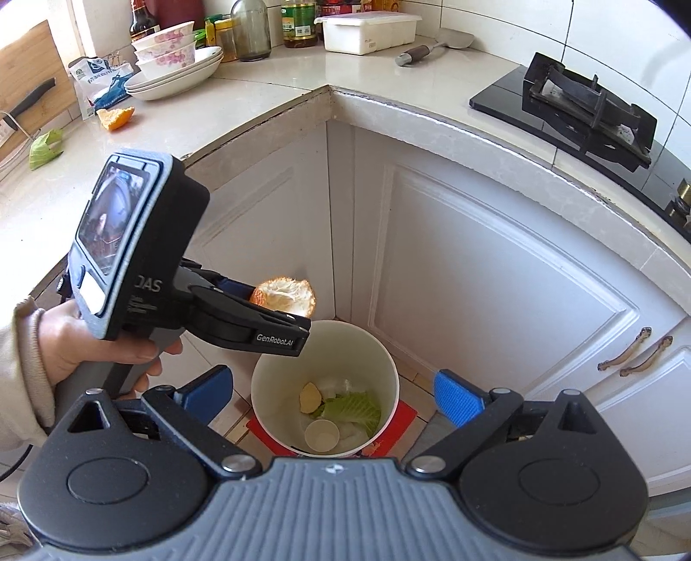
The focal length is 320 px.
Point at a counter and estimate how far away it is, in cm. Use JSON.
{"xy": [242, 93], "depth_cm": 36.3}
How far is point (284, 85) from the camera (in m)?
0.370
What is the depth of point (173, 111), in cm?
35.4
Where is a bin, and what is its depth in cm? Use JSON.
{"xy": [380, 367], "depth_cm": 57.6}
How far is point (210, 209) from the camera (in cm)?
39.3
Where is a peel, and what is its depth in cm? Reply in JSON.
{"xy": [285, 296], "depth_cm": 29.1}
